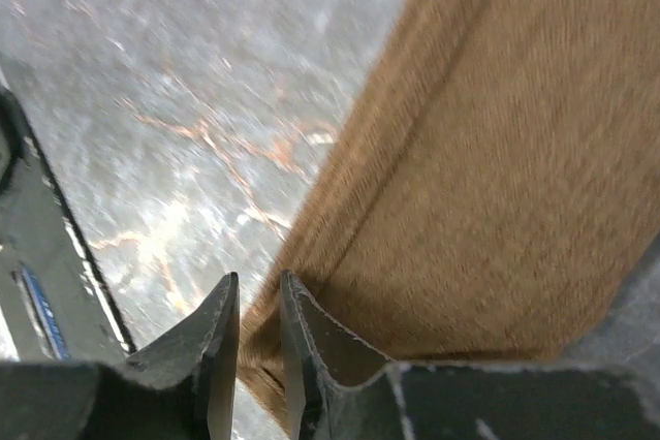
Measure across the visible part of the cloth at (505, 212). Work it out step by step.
Real span ≈ 8.7 cm
Edges: (343, 129), (624, 274)
Span in the image = sqrt((624 - 343)^2 + (274 - 129)^2) = 316 px
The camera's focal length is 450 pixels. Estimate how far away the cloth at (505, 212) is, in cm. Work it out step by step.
Distance from the camera = focal length * real span / span in the image = 450 * 8.7 / 316 = 12.4 cm
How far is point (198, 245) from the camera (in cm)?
20.7
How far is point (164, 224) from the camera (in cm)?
22.1
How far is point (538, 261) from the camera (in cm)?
12.1
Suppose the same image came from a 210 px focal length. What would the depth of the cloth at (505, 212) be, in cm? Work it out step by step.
Distance from the camera = focal length * real span / span in the image = 210 * 8.7 / 316 = 5.8 cm
